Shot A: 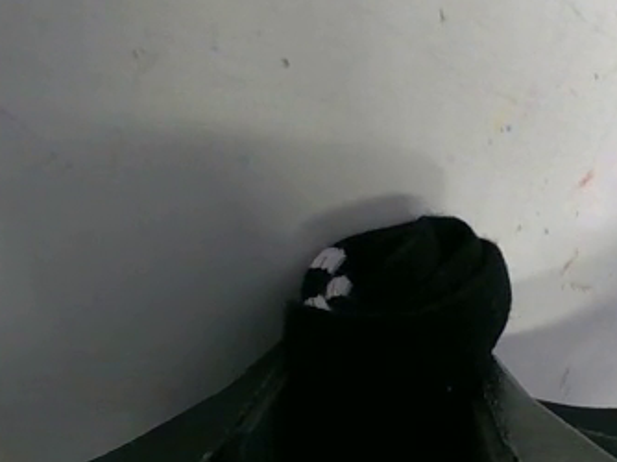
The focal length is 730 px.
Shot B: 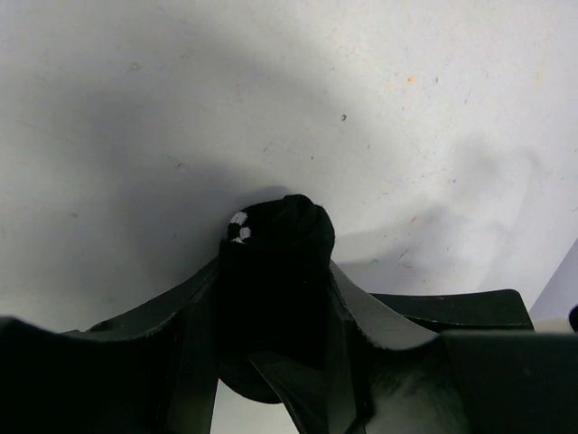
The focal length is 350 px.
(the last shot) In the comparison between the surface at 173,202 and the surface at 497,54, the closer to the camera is the surface at 173,202.
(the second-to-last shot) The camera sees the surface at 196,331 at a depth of 13.6 cm.
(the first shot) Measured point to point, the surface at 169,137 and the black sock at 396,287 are 4.7 cm apart.
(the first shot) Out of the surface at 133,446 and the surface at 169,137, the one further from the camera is the surface at 169,137.
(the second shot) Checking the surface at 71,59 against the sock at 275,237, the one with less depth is the surface at 71,59.
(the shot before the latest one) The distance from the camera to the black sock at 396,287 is 13.1 cm.
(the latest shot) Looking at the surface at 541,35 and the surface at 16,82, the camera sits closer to the surface at 16,82.
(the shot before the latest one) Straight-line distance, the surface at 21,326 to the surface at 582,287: 16.5 cm.
